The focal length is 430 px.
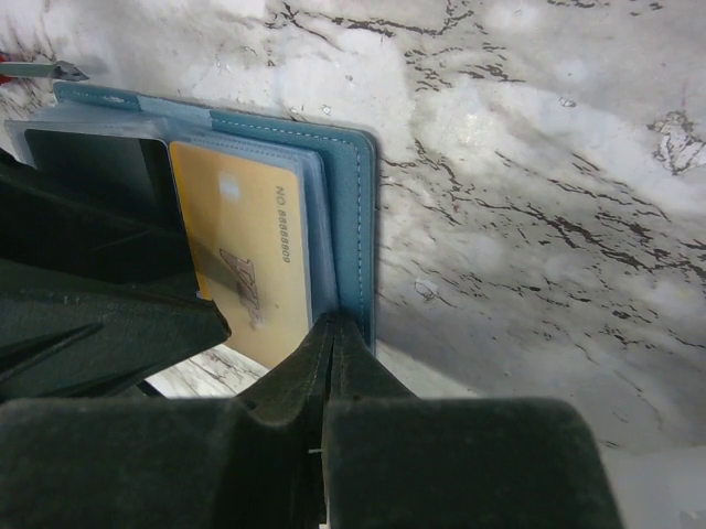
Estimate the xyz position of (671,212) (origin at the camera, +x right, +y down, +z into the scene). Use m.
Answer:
(0.062, -0.011, 0.083)

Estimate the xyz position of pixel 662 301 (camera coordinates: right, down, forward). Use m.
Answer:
(0.066, 0.007, 0.092)

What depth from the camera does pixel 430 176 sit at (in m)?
0.11

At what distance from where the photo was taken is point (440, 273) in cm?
12.2

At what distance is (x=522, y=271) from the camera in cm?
10.8

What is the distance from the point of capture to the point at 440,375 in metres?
0.14

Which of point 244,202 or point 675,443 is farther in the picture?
point 244,202

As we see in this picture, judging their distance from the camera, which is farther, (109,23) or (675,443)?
(109,23)

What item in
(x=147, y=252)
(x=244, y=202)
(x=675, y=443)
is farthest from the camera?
(x=147, y=252)

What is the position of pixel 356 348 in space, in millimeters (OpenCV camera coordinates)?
(0, 21, 110)

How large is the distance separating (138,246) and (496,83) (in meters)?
0.13

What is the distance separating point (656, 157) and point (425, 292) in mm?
66

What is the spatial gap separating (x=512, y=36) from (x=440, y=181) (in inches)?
1.38

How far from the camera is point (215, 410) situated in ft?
0.11

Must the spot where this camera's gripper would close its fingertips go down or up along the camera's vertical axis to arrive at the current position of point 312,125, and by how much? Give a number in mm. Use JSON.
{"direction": "up", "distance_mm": 59}

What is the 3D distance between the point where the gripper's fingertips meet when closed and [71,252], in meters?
0.10

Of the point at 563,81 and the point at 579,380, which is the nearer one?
the point at 563,81

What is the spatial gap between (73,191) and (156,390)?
0.21m

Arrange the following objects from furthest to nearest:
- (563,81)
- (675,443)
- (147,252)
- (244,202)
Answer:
(147,252) > (244,202) > (675,443) > (563,81)

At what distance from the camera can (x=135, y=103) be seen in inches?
6.19

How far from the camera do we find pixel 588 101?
8.3 cm

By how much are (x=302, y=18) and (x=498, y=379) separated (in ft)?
0.37

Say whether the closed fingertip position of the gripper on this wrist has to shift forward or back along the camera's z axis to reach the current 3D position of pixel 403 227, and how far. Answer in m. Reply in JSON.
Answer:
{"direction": "back", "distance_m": 0.028}

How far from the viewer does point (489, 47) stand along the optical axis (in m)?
0.09

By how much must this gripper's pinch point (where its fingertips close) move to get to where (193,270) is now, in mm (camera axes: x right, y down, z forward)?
(-58, -18, 19)

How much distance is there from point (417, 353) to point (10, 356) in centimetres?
11.9

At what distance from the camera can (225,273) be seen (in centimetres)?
15.8
